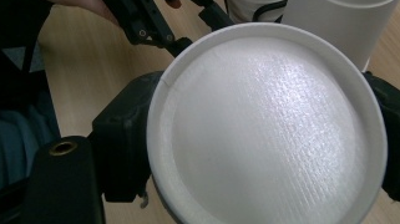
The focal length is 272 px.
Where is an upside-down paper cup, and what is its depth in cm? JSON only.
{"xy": [267, 131], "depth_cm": 7.4}
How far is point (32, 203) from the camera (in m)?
0.048
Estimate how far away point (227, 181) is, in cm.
7.0
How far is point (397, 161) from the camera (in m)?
0.071
